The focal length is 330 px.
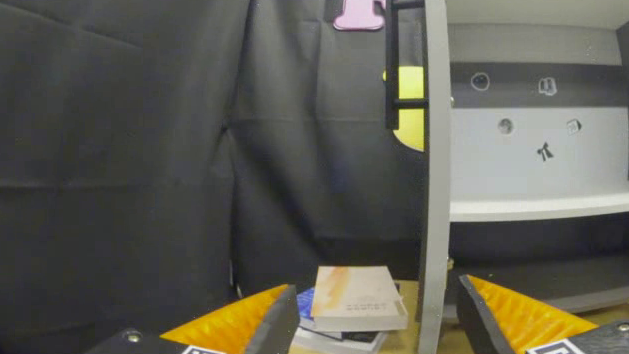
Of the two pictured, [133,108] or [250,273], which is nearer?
[133,108]

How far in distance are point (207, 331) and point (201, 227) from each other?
2.885 ft

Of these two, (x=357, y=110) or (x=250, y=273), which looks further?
(x=250, y=273)

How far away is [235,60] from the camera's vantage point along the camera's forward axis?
1018 millimetres

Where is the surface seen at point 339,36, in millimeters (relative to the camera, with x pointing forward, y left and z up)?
(912, -68, 497)

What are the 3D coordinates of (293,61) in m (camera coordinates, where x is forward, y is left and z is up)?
(0.963, 0.077, 0.415)

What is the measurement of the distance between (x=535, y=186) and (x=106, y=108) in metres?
1.036

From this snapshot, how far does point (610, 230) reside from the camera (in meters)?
0.511

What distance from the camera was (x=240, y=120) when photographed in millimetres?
1024

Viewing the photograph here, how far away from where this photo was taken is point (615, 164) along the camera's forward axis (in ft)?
1.717

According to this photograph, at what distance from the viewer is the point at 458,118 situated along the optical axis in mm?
663

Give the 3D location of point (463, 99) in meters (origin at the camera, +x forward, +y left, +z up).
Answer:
(0.650, -0.338, 0.195)

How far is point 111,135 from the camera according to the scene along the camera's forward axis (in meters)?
0.655

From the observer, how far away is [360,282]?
0.719 m

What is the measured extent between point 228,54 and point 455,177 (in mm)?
835

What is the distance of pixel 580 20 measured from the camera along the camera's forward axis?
1.523 ft

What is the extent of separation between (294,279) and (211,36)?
94.1 centimetres

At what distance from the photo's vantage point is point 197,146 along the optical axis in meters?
0.908

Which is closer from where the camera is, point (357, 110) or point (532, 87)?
point (532, 87)

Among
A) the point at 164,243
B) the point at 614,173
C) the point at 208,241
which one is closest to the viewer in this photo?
the point at 614,173

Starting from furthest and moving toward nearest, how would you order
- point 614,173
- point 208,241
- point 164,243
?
point 208,241, point 164,243, point 614,173

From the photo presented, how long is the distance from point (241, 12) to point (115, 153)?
73.4cm

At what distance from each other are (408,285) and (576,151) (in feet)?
2.016
